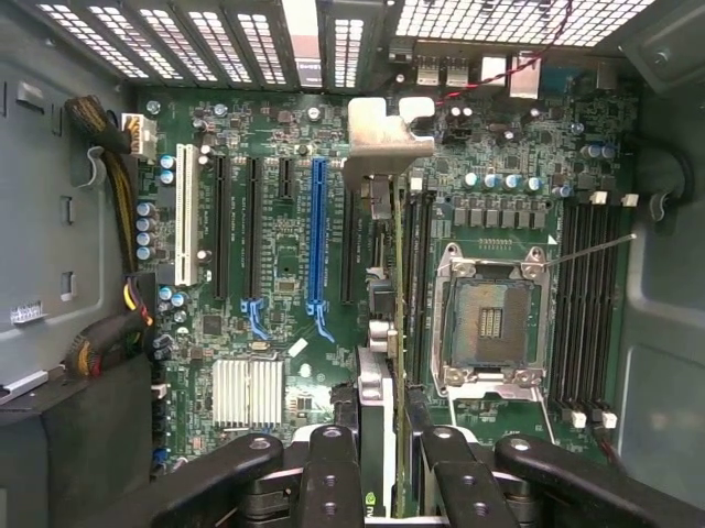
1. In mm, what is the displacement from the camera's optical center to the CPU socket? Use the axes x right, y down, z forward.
(87, 32, 285)
